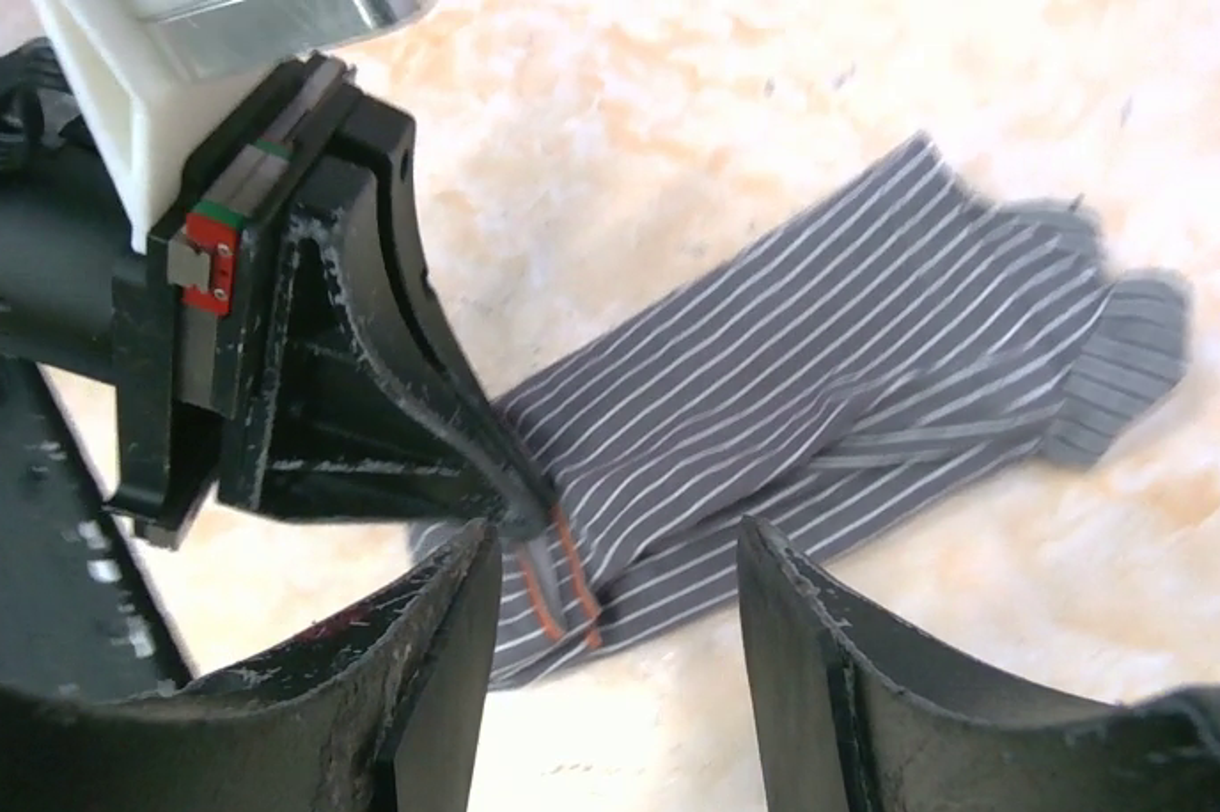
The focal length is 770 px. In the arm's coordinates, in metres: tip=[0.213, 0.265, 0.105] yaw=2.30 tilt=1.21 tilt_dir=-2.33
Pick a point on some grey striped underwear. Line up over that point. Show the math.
Grey striped underwear: pixel (914, 346)
Going straight down, the gripper lands at: (681, 589)
Offset right in the image ≈ 0.070 m
Offset up in the image ≈ 0.065 m
Image right, in the arm's axes = (cos(yaw), sin(yaw)) = (cos(2.30), sin(2.30)) = (-0.666, 0.746)
Image up, in the arm's axes = (-sin(yaw), cos(yaw)) = (-0.746, -0.666)
Move = offset right · image right + offset up · image up = 0.070 · (-0.666, 0.746) + 0.065 · (-0.746, -0.666) = (-0.095, 0.009) m
Target = tip + move = (0.213, 0.265) + (-0.095, 0.009) = (0.118, 0.274) m
Distance to move = √((-0.095)² + 0.009²) = 0.095 m
Already lined up (within 0.02 m)? 0.095 ≥ 0.02, so no
